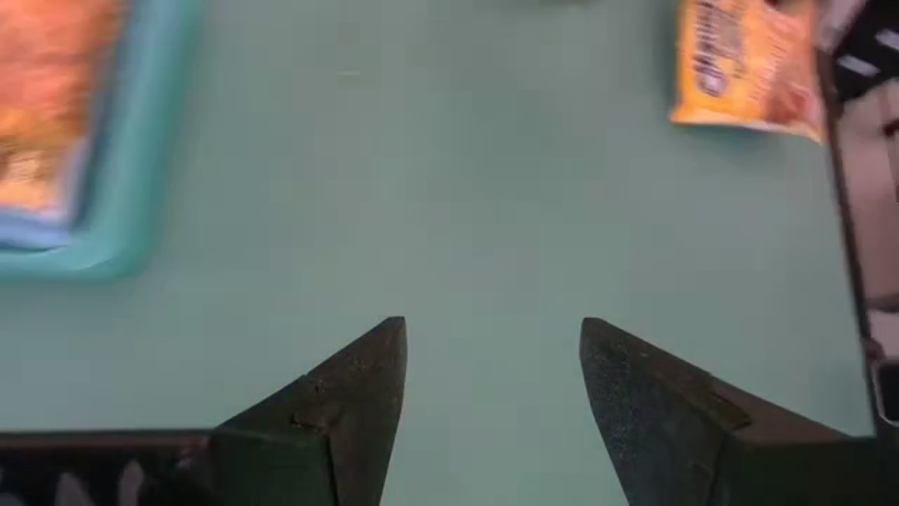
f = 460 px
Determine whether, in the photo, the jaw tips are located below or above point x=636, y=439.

Above

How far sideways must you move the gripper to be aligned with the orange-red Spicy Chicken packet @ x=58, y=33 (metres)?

0.178 left

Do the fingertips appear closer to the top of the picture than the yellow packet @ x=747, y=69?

No

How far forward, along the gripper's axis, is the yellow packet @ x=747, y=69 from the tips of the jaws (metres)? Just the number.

0.256

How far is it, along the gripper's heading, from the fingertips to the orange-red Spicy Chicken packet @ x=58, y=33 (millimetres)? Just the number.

115

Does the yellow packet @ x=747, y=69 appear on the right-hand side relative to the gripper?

Yes

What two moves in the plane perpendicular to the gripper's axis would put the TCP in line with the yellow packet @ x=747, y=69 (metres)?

0.201 right, 0.072 up

